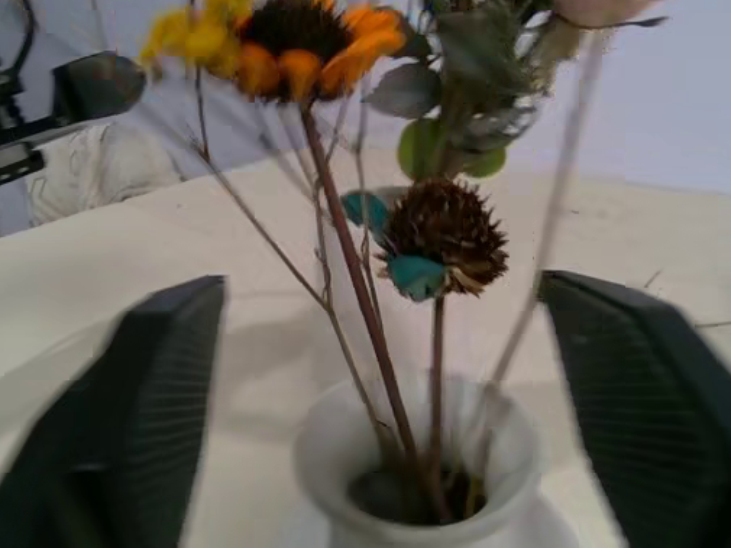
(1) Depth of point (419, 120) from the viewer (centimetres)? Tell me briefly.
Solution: The distance between the lens and point (419, 120) is 24.1 cm.
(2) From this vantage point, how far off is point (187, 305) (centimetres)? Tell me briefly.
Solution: Point (187, 305) lies at roughly 8.3 cm from the camera.
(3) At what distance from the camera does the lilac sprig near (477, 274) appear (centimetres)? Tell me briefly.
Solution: I can't see the lilac sprig here.
